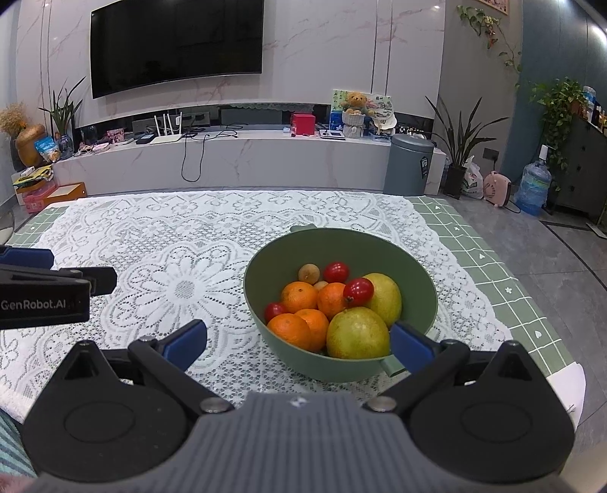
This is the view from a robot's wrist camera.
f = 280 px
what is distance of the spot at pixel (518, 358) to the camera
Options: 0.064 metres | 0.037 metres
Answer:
0.064 metres
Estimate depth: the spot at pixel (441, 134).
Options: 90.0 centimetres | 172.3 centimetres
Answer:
172.3 centimetres
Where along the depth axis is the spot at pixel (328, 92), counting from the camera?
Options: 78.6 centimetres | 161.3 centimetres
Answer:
161.3 centimetres
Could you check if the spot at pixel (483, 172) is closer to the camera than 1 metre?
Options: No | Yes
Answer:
No
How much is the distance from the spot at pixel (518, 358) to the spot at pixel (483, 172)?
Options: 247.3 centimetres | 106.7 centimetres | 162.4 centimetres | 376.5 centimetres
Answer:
247.3 centimetres
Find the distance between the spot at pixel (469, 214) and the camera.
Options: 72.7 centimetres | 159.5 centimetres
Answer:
159.5 centimetres
